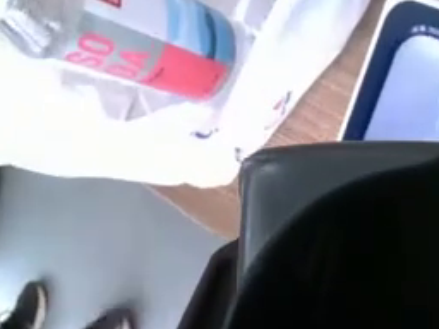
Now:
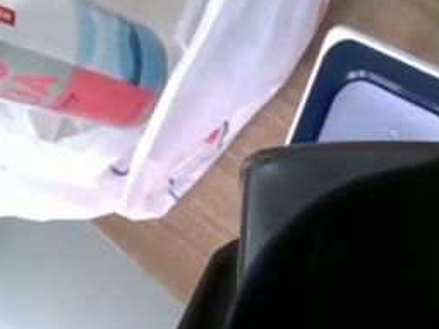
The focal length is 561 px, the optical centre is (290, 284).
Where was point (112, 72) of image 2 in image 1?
[194, 48]
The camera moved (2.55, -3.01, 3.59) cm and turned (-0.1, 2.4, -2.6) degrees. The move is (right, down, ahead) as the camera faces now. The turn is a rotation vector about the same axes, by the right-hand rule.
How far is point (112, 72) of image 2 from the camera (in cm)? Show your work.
Same point in image 1: (194, 48)
Lens distortion: small
With the camera's turn undone = (194, 48) rotated by (0.1, -2.4, 2.6) degrees = (181, 40)
Disparity in x = 181 - 112 = 69 px
Pixels from centre = 181 - 290 = -109 px
Depth = (focal length * move right - pixels from centre * move ahead) / disparity = (561 * 2.55 - (-109) * 3.59) / 69 = (1430.55 - (-391.31)) / 69 = 1821.86 / 69 = 26.4 cm
